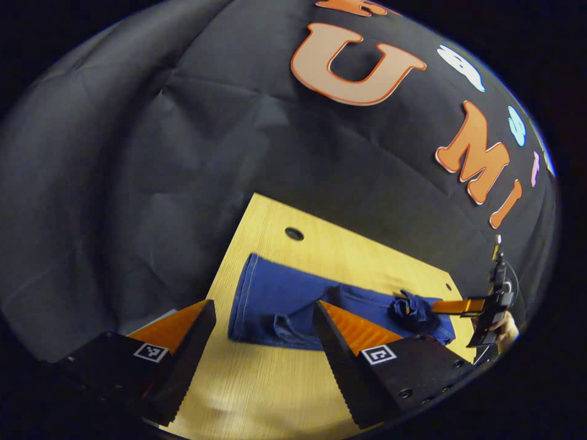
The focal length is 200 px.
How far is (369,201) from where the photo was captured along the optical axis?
0.632 metres

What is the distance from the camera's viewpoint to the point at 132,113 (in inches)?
10.56

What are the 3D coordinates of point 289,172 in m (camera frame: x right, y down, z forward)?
(-0.009, -0.166, 0.589)

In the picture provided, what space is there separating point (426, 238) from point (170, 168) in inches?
38.89

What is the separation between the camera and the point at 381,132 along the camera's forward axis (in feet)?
1.521

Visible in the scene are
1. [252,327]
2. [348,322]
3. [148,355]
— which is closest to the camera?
[148,355]

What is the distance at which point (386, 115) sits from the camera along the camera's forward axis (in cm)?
42.3

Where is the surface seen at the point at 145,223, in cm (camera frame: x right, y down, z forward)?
(-45.2, 1.1, 47.6)

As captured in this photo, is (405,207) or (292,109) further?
(405,207)

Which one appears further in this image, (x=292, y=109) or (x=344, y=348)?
(x=292, y=109)

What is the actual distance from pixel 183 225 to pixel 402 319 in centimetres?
72.2

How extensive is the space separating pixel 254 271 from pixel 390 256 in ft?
1.931

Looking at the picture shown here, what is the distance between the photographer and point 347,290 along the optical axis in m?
0.436

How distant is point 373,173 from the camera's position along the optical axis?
55.8 cm

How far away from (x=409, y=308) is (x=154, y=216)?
2.603 feet

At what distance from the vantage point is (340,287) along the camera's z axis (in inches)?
17.05

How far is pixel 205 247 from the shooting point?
0.622 m

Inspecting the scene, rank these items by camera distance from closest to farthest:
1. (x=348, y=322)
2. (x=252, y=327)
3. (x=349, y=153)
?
(x=348, y=322)
(x=252, y=327)
(x=349, y=153)

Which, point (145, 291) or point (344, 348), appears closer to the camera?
point (344, 348)

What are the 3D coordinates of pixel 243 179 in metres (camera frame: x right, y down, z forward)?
(-0.153, -0.145, 0.584)

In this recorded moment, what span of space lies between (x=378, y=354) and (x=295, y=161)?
1.859 feet

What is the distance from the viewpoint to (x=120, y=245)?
0.438 m

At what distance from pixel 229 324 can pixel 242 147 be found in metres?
0.497
